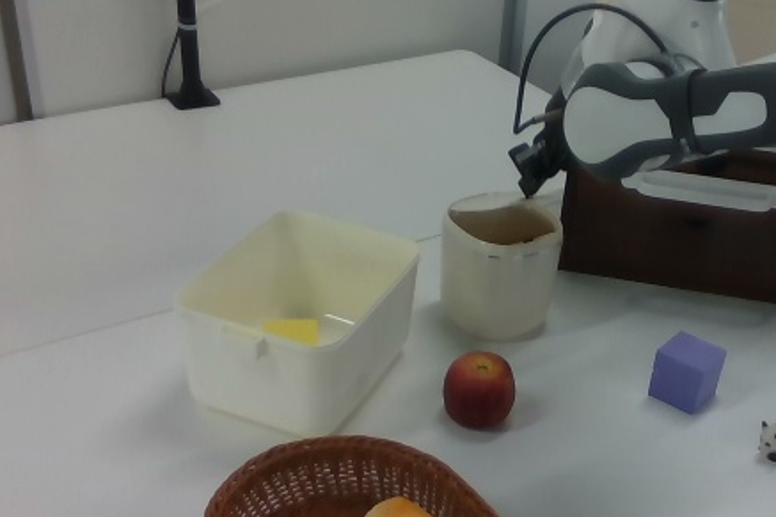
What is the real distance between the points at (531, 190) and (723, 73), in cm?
43.1
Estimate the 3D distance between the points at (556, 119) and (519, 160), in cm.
6.4
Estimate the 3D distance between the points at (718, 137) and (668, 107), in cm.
5.1
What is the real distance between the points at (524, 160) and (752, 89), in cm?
37.9
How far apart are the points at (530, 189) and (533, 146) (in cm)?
9.8
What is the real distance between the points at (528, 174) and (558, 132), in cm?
7.5
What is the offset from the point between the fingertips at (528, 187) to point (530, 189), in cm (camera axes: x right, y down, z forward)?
0.2, 0.4, -1.5
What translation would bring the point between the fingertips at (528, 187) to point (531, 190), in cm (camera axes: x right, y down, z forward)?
0.4, 0.6, -1.5
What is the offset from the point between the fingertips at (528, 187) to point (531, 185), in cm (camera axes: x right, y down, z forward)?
0.3, 0.0, -1.9
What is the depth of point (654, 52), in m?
0.98
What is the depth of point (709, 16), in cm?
94.7
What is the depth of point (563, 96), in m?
1.10
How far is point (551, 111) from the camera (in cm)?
111.9
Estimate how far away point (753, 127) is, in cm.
81.0
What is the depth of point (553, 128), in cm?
112.0
